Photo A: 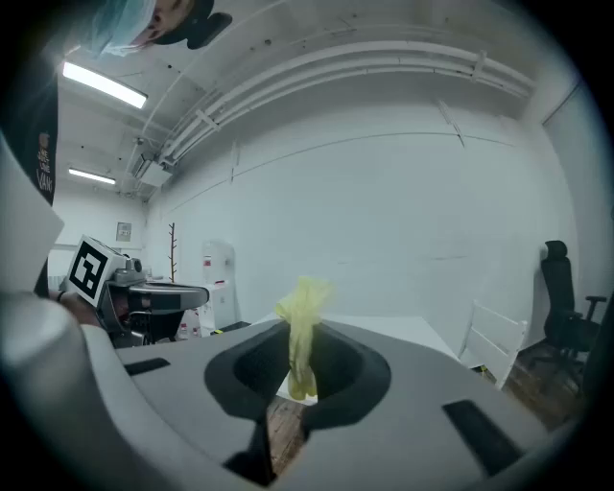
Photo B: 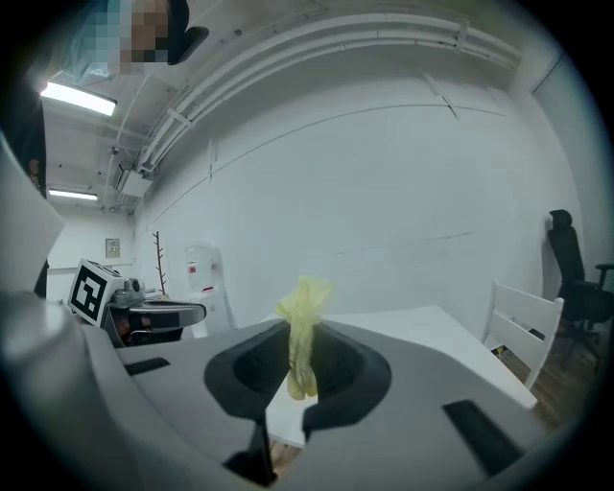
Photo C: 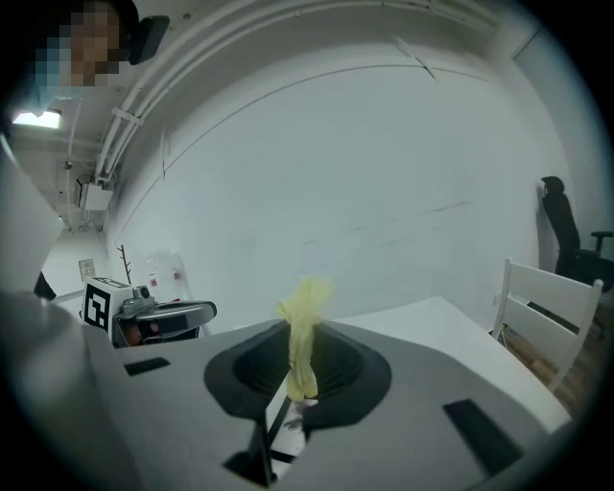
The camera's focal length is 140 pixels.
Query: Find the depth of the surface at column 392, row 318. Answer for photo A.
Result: Roughly 688 mm.
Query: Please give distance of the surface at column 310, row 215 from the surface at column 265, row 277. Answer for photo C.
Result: 451 mm or so.
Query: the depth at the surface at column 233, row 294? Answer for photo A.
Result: The depth is 1404 mm.
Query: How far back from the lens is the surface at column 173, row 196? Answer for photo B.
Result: The depth is 1661 mm.
